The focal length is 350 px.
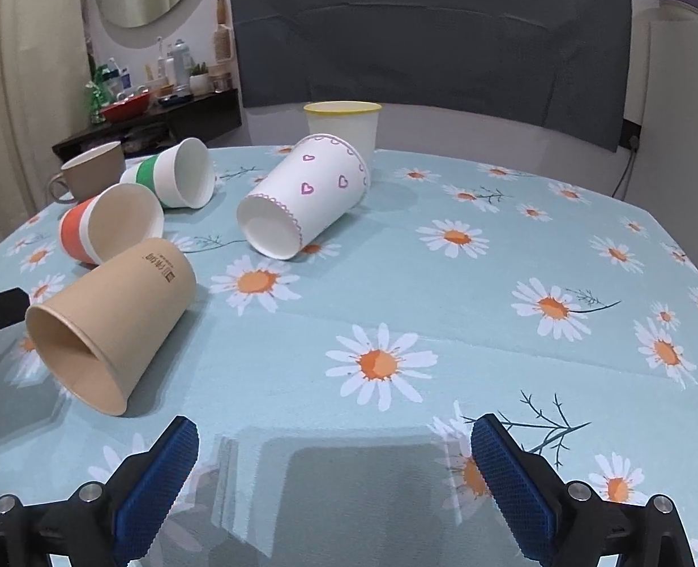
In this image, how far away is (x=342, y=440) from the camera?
5.41 inches

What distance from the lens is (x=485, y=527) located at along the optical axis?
0.103 metres

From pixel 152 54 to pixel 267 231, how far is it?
1.195 m

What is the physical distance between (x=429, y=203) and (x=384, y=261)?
0.381 ft

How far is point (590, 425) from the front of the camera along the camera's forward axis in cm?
13.5

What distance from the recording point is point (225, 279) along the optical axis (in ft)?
0.756

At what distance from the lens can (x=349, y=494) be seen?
0.385ft

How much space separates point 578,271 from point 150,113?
105.4 centimetres

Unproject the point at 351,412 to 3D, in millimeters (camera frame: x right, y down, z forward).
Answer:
(2, 58, 148)

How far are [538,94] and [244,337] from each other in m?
0.979

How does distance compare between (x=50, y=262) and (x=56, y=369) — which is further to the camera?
(x=50, y=262)

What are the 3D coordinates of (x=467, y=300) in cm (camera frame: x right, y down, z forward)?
(7.5, 0.9, 21.2)

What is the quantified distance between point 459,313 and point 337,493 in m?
0.128

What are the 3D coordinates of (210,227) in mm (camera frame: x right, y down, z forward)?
(-124, -53, 294)

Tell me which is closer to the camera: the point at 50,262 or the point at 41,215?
the point at 50,262

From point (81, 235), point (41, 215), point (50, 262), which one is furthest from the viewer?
point (41, 215)

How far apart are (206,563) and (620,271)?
0.363m

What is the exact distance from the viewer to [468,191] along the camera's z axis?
0.361 meters

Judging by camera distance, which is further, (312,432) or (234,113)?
(234,113)

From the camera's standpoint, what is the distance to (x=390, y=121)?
0.929 metres

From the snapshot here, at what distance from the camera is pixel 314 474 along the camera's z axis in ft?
0.407

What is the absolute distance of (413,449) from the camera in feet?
0.438

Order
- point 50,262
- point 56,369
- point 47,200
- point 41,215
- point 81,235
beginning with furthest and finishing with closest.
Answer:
point 47,200
point 41,215
point 50,262
point 81,235
point 56,369
